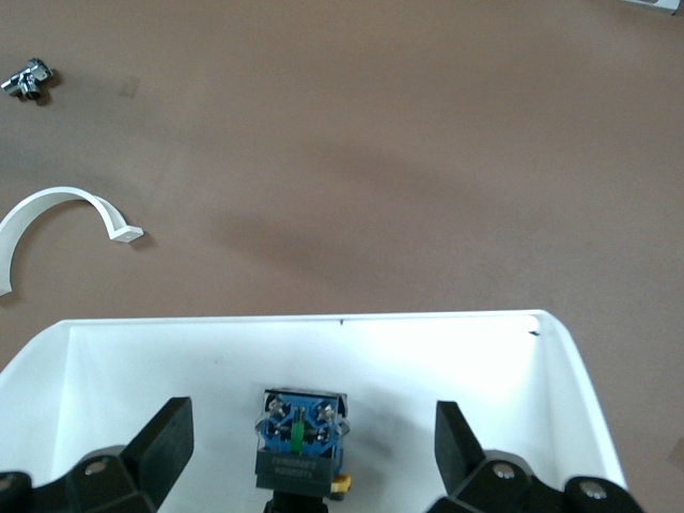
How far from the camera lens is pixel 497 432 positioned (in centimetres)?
18.8

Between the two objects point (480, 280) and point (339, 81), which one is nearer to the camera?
point (480, 280)

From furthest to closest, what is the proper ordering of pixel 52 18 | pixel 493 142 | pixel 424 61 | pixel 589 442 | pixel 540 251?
pixel 52 18, pixel 424 61, pixel 493 142, pixel 540 251, pixel 589 442

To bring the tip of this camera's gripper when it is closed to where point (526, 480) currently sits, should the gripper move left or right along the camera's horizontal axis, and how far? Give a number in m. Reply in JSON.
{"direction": "right", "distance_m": 0.056}

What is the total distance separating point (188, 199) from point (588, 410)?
1.410ft

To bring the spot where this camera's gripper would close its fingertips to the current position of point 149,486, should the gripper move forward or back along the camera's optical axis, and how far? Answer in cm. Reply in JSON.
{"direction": "back", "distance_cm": 4.7}

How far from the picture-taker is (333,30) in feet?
1.580

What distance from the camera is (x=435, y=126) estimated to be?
1.448ft

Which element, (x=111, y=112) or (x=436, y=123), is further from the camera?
(x=111, y=112)

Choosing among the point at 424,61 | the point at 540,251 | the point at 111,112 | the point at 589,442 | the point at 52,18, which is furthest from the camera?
the point at 52,18

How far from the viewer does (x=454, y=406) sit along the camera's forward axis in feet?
0.453

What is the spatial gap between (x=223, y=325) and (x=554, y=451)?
0.545ft

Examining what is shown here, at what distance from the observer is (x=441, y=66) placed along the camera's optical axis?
0.453m

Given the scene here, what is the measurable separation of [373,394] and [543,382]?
0.078m

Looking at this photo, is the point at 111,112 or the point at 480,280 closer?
the point at 480,280

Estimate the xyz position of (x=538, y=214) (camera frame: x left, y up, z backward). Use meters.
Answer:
(-0.192, 0.044, -0.408)

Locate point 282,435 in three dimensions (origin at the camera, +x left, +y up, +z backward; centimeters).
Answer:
(2.6, -7.4, -17.3)

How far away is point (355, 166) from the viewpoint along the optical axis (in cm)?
44.7

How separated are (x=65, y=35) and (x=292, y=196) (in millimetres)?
393

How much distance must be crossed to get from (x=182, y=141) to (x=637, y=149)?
19.21 inches

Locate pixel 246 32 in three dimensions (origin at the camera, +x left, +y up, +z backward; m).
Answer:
(0.120, 0.274, -0.499)

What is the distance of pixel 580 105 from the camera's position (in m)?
0.422

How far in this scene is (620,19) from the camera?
1.422ft

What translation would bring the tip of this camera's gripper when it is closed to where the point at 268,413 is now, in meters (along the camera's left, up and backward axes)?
(0.020, -0.004, -0.005)

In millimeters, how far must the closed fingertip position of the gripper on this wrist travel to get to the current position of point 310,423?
14

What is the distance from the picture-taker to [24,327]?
469 millimetres

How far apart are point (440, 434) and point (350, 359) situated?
70 mm
